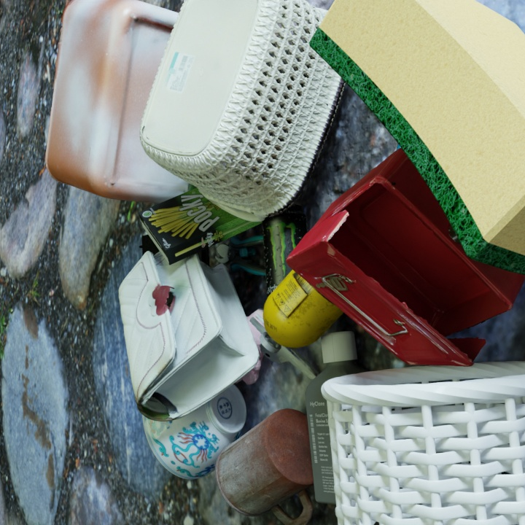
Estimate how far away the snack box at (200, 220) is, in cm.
81.6
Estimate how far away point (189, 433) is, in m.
0.787
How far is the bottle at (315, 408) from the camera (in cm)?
69.8
